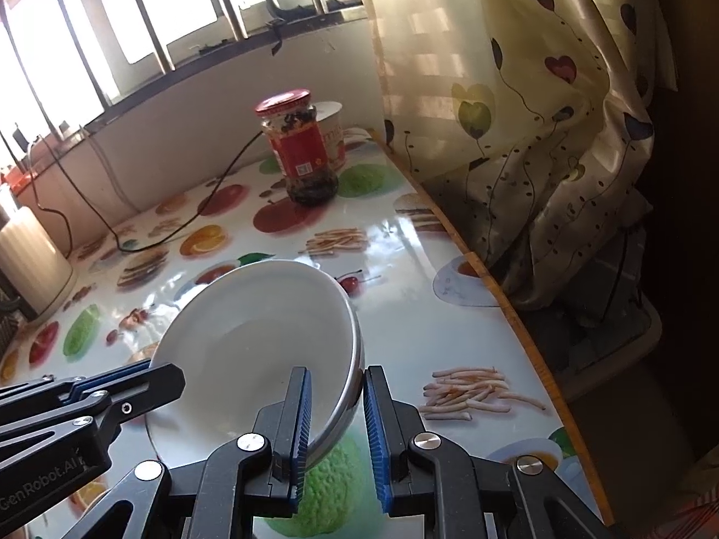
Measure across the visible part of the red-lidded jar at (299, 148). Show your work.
Real size ≈ 5.6 cm
Endpoints: (276, 156), (323, 141)
Size in the image = sqrt((323 - 276)^2 + (156 - 141)^2) = 49 px
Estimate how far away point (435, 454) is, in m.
0.072
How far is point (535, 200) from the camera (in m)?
0.381
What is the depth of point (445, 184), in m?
0.472
